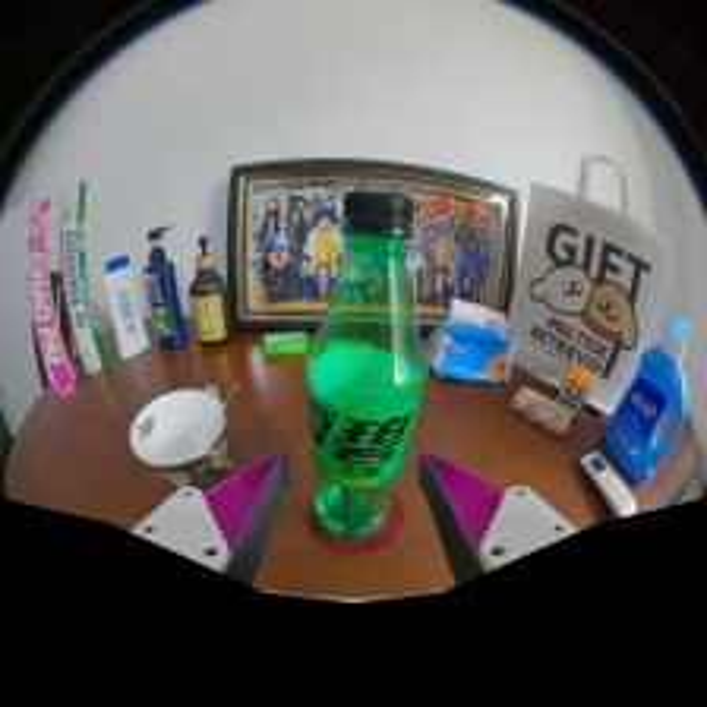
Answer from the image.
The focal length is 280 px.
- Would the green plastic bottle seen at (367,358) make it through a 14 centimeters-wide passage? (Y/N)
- Y.
